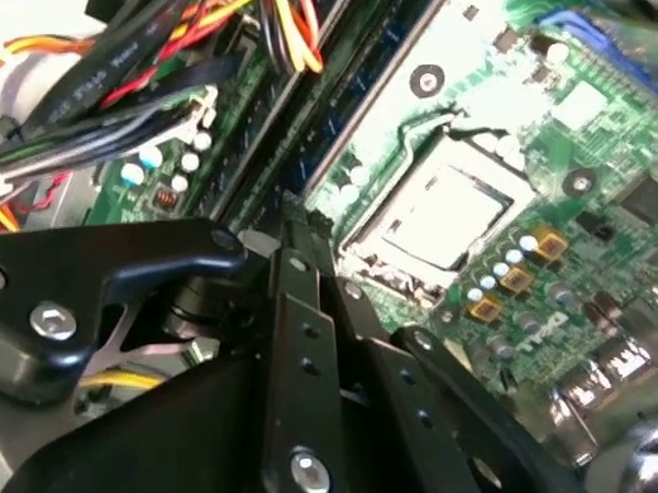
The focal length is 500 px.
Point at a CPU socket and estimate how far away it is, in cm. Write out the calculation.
Pixel: (458, 196)
Edges: (377, 282), (495, 157)
Apparent span = √((495 - 377)² + (282 - 157)²) = 172 px
Real span ≈ 6.5 cm
Depth = focal length × real span / apparent span = 500 × 6.5 / 172 = 18.9 cm
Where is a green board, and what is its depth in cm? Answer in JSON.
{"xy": [585, 118], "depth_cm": 17.2}
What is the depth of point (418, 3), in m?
0.14
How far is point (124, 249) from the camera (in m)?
0.09
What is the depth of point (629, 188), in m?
0.19
